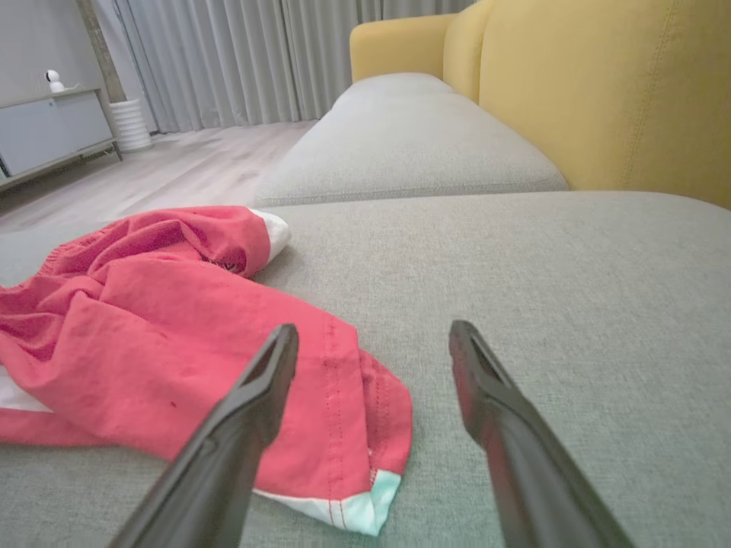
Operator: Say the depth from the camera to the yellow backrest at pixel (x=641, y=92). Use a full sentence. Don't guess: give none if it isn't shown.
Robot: As far as I can tell, the yellow backrest at pixel (x=641, y=92) is 19.7in from the camera.
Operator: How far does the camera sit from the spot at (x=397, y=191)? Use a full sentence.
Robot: In camera coordinates, the spot at (x=397, y=191) has a depth of 24.3in.
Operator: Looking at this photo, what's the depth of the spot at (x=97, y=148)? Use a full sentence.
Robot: The depth at the spot at (x=97, y=148) is 102.3in.
